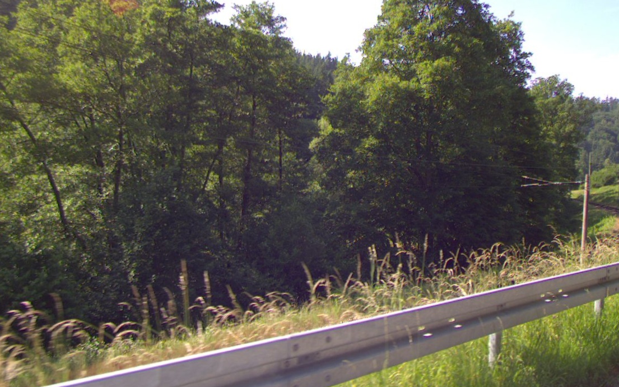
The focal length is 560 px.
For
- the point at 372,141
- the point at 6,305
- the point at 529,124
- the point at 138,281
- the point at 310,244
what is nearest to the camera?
the point at 6,305

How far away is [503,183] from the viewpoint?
149 ft

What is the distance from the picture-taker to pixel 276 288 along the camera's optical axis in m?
32.2

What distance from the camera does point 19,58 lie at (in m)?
30.6

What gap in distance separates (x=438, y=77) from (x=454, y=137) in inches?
219

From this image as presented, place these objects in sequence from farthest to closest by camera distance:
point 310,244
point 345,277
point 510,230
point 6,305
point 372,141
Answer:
point 510,230
point 372,141
point 345,277
point 310,244
point 6,305

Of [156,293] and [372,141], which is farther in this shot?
[372,141]

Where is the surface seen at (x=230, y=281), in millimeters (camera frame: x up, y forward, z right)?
(-4522, 29748, -4177)

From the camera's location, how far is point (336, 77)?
4719cm

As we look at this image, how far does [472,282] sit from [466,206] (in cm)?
1261

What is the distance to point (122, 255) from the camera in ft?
87.3

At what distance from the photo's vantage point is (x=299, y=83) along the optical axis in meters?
48.8

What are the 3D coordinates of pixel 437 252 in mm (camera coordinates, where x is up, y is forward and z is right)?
(-4996, 49063, 11280)

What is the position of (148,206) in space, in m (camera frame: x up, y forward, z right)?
(-0.59, 27.63, -7.96)

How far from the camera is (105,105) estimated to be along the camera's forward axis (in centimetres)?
3127

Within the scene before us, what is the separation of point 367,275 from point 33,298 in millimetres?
23083

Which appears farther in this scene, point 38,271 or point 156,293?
point 156,293

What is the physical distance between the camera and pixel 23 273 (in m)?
22.2

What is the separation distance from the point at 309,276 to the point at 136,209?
10.8m

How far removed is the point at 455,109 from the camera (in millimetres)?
38358

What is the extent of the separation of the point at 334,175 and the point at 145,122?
15234mm

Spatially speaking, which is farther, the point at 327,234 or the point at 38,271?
the point at 327,234

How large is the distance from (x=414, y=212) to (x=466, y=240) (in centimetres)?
459
